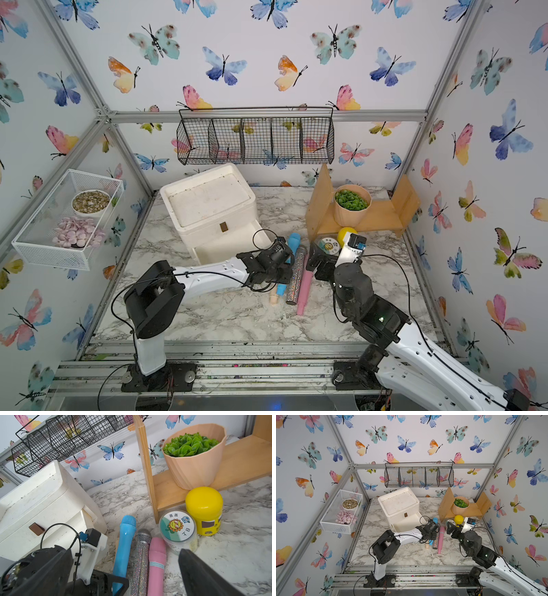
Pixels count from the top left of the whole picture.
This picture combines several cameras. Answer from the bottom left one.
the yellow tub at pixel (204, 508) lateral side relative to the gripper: Right.
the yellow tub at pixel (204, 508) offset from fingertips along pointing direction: 6.0 inches.
